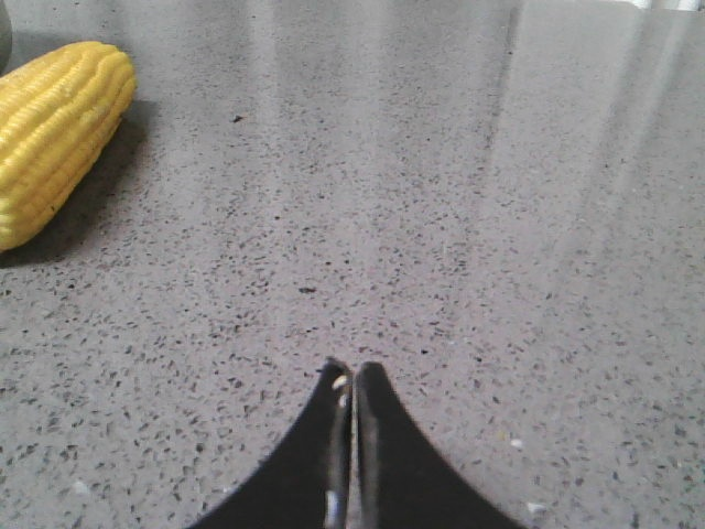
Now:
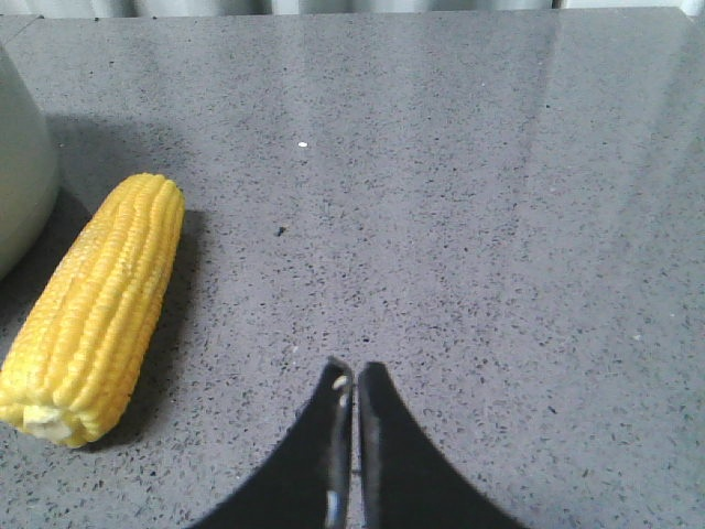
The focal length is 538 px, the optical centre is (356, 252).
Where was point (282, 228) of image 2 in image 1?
[239, 117]
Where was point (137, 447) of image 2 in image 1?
[55, 266]
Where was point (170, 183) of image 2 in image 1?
[123, 55]
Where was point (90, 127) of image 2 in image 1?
[46, 42]
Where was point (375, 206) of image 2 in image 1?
[337, 108]
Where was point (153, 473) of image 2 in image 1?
[71, 286]
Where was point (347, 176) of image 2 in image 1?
[310, 87]
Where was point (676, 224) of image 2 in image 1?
[636, 132]
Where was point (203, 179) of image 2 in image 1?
[159, 81]
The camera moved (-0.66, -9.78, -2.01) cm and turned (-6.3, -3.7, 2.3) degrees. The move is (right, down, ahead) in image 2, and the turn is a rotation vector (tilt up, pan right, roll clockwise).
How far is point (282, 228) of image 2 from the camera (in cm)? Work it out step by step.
Same point in image 1: (239, 117)
Lens distortion: small
Without the rotation = (239, 117) rotated by (6.3, 3.7, -2.3) degrees = (265, 58)
Shift in y = 58 - 228 = -170 px
Pixels from centre = 58 - 252 = -194 px
Depth = (focal length * move down - pixels from centre * move ahead) / shift = (538 * (-9.78) - (-194) * (-2.01)) / (-170) = (-5261.64 - 389.94) / (-170) = -5651.58 / (-170) = 33.2 cm
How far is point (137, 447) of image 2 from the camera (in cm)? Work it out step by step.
Same point in image 1: (55, 266)
Lens distortion: small
Without the rotation = (55, 266) rotated by (6.3, 3.7, -2.3) degrees = (98, 218)
Shift in y = 218 - 447 = -229 px
Pixels from centre = 218 - 252 = -34 px
Depth = (focal length * move down - pixels from centre * move ahead) / shift = (538 * (-9.78) - (-34) * (-2.01)) / (-229) = (-5261.64 - 68.34) / (-229) = -5329.98 / (-229) = 23.3 cm
